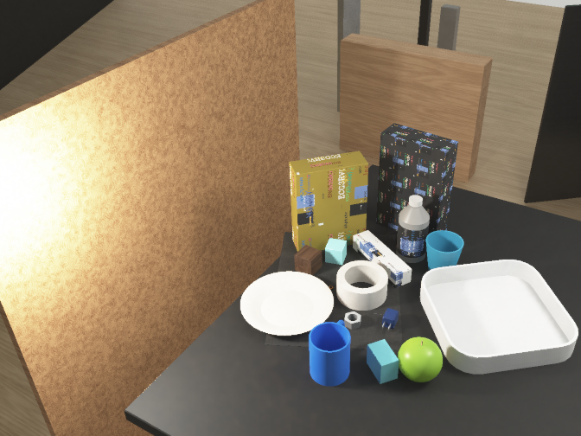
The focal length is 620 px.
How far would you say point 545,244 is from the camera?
4.849 ft

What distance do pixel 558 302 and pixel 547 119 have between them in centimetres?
146.6

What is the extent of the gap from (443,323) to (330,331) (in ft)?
0.84

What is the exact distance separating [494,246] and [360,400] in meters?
0.56

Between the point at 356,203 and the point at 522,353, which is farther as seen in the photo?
the point at 356,203

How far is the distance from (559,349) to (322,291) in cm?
48.3

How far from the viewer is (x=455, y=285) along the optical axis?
1.37 m

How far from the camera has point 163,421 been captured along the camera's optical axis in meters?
1.11

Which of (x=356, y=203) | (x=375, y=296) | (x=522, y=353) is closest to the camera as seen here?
(x=522, y=353)

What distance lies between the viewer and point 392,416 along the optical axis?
3.595ft

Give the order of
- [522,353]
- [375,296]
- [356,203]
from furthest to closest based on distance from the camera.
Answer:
[356,203] > [375,296] > [522,353]

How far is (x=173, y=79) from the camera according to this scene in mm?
1378

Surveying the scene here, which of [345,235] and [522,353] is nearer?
[522,353]

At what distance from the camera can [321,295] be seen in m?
1.34

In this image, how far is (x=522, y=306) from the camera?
1303 millimetres

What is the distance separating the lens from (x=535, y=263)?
1.42 meters

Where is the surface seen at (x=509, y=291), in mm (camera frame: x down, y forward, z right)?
(161, 1342, 476)

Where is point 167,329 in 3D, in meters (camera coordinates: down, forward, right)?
(0.288, 1.627, -0.319)

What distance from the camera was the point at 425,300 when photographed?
1.29 meters

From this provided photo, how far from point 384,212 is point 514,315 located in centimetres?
40.7

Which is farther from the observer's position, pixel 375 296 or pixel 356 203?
pixel 356 203

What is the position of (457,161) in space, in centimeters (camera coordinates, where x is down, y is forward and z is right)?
(-26.1, 285.6, 77.1)

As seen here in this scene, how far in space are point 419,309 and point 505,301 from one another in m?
0.18
